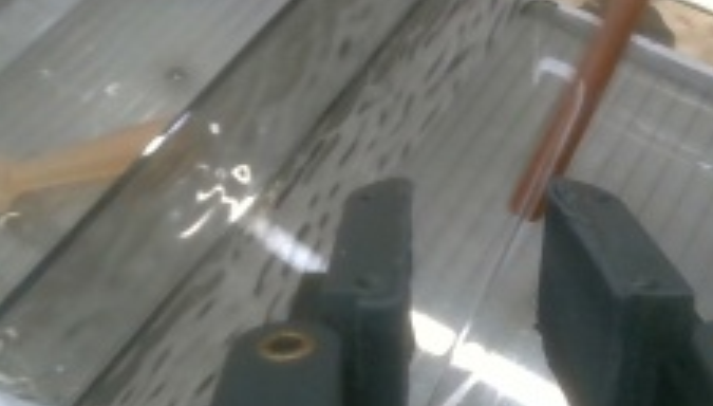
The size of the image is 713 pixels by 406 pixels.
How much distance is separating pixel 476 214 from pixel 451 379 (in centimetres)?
6.4

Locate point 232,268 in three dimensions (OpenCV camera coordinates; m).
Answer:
(-0.034, 0.018, 0.198)

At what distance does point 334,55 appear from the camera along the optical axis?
262 millimetres

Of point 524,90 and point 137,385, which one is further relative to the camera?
point 524,90

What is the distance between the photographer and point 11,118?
0.31 metres

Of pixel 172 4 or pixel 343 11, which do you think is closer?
pixel 343 11

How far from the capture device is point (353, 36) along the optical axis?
266 millimetres

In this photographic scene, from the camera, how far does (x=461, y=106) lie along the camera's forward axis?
28.7cm

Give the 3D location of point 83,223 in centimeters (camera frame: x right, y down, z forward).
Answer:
(-7.5, 0.6, 19.8)

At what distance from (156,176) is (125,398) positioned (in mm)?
65

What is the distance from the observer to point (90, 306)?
0.720ft

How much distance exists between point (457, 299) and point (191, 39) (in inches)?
6.85

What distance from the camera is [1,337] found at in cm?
19.4

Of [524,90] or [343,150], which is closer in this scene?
[343,150]

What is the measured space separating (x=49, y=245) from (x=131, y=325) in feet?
0.21

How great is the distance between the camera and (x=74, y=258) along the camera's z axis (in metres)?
0.20

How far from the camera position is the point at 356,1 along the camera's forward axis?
255 mm
